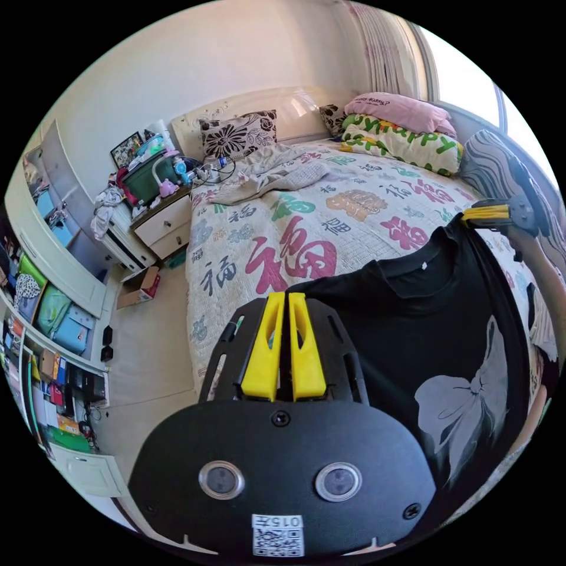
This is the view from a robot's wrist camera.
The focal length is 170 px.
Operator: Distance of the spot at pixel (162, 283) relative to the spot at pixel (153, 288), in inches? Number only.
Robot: 3.5
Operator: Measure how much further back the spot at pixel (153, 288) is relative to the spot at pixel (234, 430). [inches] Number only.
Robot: 42.1
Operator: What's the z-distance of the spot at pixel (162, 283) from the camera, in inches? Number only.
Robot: 46.4
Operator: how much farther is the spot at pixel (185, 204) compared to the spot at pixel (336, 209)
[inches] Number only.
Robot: 19.0
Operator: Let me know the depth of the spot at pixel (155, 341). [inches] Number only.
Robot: 34.7
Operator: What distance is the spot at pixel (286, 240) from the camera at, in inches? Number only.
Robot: 16.4
